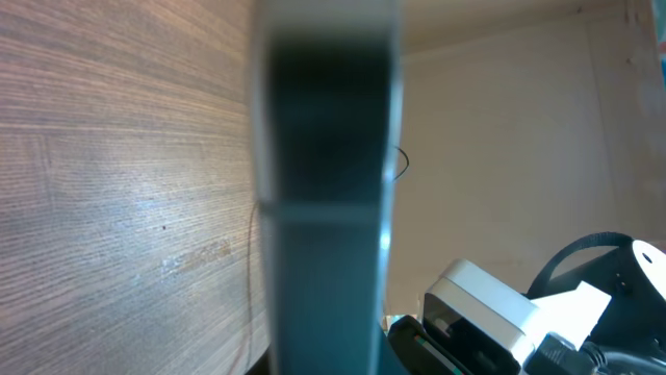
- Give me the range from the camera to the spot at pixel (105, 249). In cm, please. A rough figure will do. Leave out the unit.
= 20
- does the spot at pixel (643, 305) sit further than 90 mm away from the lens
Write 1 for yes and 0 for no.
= 1
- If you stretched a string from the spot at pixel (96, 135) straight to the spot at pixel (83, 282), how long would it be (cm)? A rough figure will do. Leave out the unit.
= 9
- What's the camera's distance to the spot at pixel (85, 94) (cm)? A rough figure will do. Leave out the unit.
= 21
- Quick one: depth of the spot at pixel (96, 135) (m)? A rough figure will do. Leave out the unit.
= 0.21
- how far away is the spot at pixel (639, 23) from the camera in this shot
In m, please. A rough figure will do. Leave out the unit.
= 0.81
